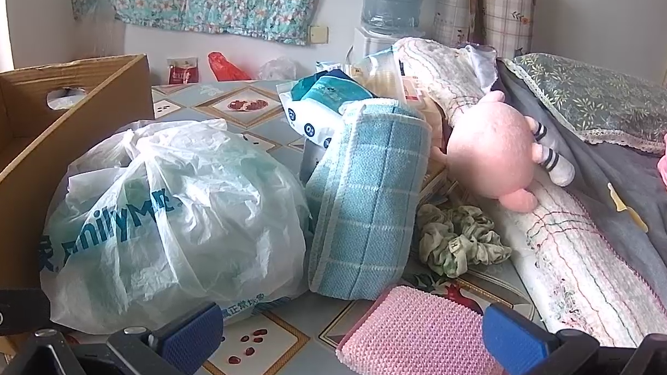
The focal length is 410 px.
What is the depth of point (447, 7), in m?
1.754
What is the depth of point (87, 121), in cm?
32.6
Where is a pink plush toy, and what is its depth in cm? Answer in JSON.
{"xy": [493, 151], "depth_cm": 34.0}
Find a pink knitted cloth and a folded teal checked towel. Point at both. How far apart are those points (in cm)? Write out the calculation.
Pink knitted cloth: pixel (421, 353), depth ~ 23.7 cm
Folded teal checked towel: pixel (367, 205), depth ~ 28.8 cm
Difference across the image ~ 9.6 cm
Depth difference = 28.8 - 23.7 = 5.1 cm
Total distance = sqrt(difference across the image**2 + depth difference**2) = sqrt(9.6**2 + 5.1**2) = 10.9 cm
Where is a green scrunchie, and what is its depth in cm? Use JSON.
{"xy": [461, 243], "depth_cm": 31.3}
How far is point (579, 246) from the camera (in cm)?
30.0
